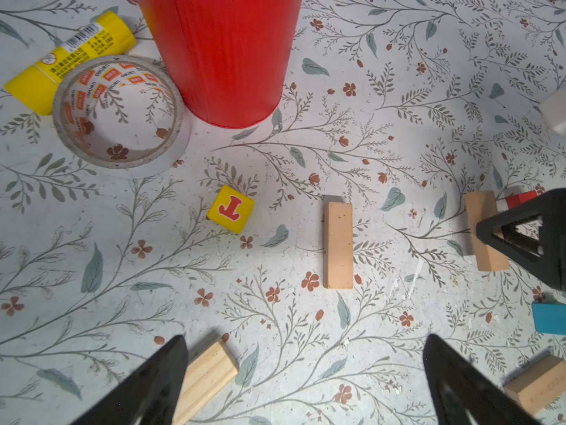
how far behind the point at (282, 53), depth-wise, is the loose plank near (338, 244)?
3.7 cm

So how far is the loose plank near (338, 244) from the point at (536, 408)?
25.7 cm

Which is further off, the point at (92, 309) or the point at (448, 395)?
The point at (92, 309)

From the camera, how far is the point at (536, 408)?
21.6 cm

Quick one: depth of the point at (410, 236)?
24.4 cm

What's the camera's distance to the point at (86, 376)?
19.0 cm

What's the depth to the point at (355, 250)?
23.3 cm

